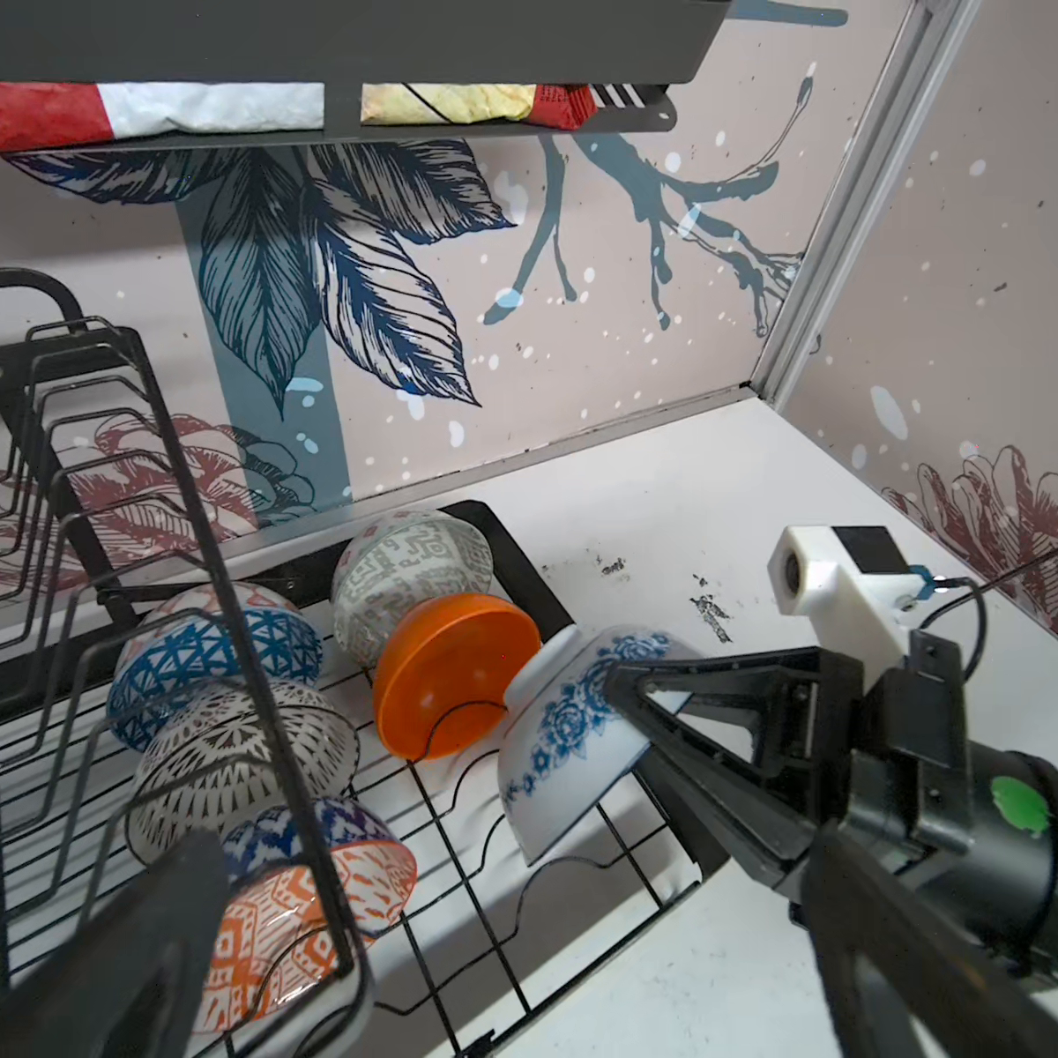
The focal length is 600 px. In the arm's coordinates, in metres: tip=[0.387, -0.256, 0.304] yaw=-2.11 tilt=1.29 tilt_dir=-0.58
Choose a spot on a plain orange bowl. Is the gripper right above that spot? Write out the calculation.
Plain orange bowl: at (453, 673)
Where the gripper would land: below the picture
Offset right in the picture: about -0.007 m
Offset up in the picture: about 0.182 m
Picture right, in the arm's axes = (cos(yaw), sin(yaw)) = (cos(-2.11), sin(-2.11)) = (-0.513, -0.858)
Picture up, in the arm's axes = (-sin(yaw), cos(yaw)) = (0.858, -0.513)
Move = offset right * picture right + offset up * picture up = -0.007 * (-0.513, -0.858) + 0.182 * (0.858, -0.513) = (0.160, -0.087) m
New position = tip + move = (0.387, -0.256) + (0.160, -0.087) = (0.547, -0.343) m
Distance to move = sqrt(0.160^2 + (-0.087)^2) = 0.182 m
Lined up (within 0.02 m)? 0.182 >= 0.02, so no
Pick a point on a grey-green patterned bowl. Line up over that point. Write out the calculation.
Grey-green patterned bowl: at (409, 577)
Where the gripper would land: below the picture
Offset right in the picture: about -0.045 m
Offset up in the picture: about 0.269 m
Picture right, in the arm's axes = (cos(yaw), sin(yaw)) = (cos(-2.11), sin(-2.11)) = (-0.513, -0.858)
Picture up, in the arm's axes = (-sin(yaw), cos(yaw)) = (0.858, -0.513)
Move = offset right * picture right + offset up * picture up = -0.045 * (-0.513, -0.858) + 0.269 * (0.858, -0.513) = (0.254, -0.099) m
New position = tip + move = (0.387, -0.256) + (0.254, -0.099) = (0.641, -0.355) m
Distance to move = sqrt(0.254^2 + (-0.099)^2) = 0.273 m
Lined up already (within 0.02 m)? 0.273 >= 0.02, so no
